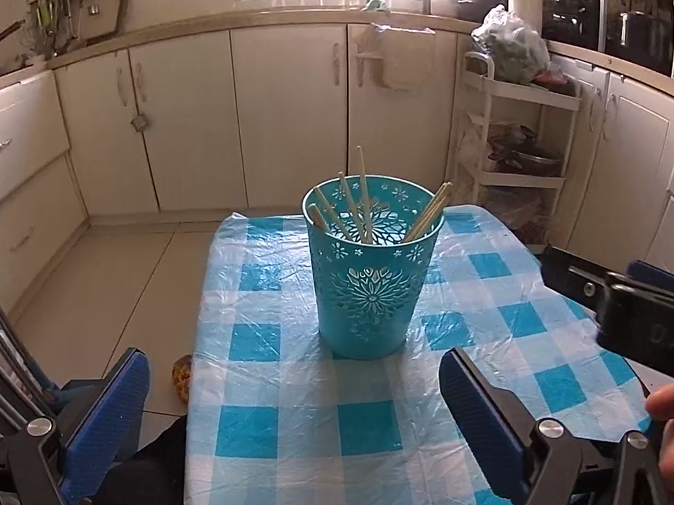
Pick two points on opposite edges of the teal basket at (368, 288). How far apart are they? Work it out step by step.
True size ≈ 10.6 cm
Opposite edges: (313, 275), (431, 258)
Size in the image = √((431 - 313)² + (275 - 258)²) = 119 px
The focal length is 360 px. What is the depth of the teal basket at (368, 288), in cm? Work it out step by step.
Depth = focal length × true size / size in the image = 360 × 10.6 / 119 = 32.1 cm
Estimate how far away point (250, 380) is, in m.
0.349
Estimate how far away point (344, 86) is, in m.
1.073
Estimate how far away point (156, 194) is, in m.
1.346
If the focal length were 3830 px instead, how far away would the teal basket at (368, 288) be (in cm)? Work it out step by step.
Depth = focal length × true size / size in the image = 3830 × 10.6 / 119 = 341.2 cm
